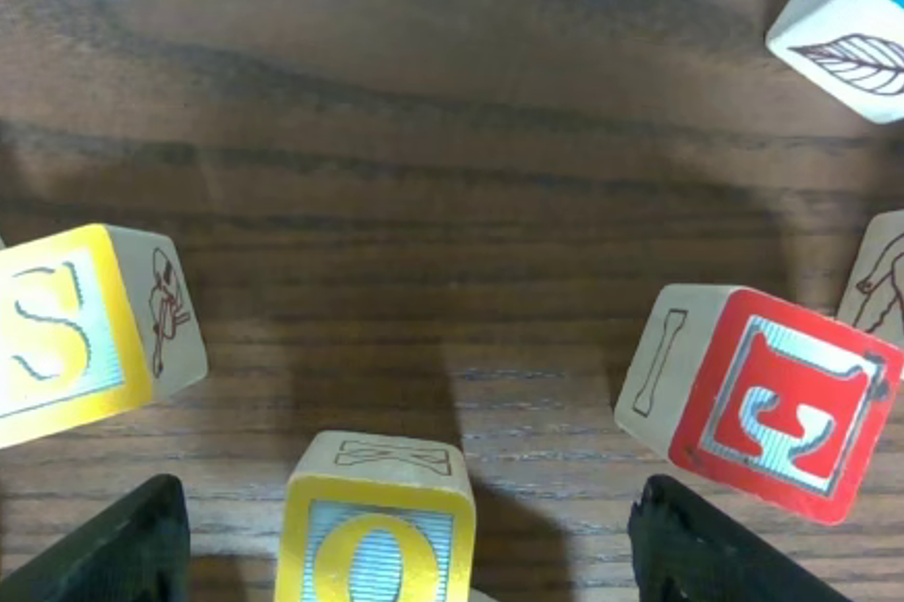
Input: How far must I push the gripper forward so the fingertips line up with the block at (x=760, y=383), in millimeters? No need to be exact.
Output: about 15 millimeters
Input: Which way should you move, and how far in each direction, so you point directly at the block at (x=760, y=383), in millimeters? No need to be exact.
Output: 56 millimeters to the right, then 12 millimeters up
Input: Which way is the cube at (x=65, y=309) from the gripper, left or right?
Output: left
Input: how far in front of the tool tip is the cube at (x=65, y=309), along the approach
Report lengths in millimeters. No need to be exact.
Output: about 21 millimeters
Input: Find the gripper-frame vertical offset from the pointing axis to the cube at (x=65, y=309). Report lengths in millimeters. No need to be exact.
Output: 22 millimeters up
